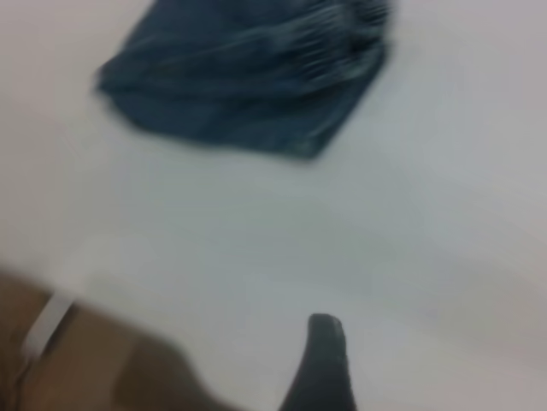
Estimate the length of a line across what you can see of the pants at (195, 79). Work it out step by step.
Actual size ≈ 29.2 cm
Edge pixels: (98, 79), (374, 79)
Size in pixels = 374 − 98 = 276 px
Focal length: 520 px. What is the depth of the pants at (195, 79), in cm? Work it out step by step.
Distance from the camera = focal length × actual size ÷ size in pixels = 520 × 29.2 ÷ 276 = 55.0 cm
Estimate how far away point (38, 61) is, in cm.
62.4
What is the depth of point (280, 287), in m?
0.450
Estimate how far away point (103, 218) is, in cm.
50.5
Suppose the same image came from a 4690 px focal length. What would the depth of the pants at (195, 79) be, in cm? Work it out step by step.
Distance from the camera = focal length × actual size ÷ size in pixels = 4690 × 29.2 ÷ 276 = 496.2 cm
